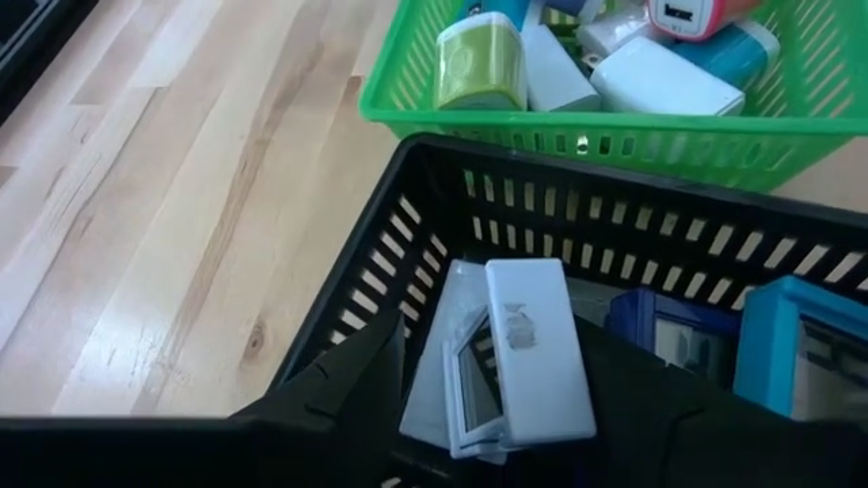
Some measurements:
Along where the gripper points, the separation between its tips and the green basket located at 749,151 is 1.5 inches.
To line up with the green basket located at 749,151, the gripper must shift right.
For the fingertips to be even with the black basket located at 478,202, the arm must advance 2.1 inches.
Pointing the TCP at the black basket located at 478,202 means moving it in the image up.
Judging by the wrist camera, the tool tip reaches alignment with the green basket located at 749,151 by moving up.
